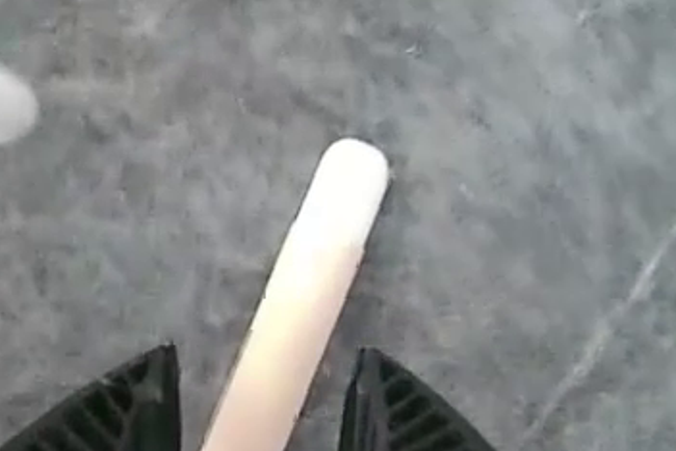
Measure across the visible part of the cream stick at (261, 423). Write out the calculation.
Real span ≈ 1.3 cm
Edge pixels: (217, 405), (290, 436)
Span in pixels = √((290 - 217)² + (436 - 405)²) = 79 px
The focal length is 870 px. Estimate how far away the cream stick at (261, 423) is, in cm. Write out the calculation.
Distance from the camera = focal length · real span / span in pixels = 870 · 1.3 / 79 = 14.3 cm
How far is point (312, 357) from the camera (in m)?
0.141
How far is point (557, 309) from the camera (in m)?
0.144
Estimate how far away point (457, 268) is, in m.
0.146
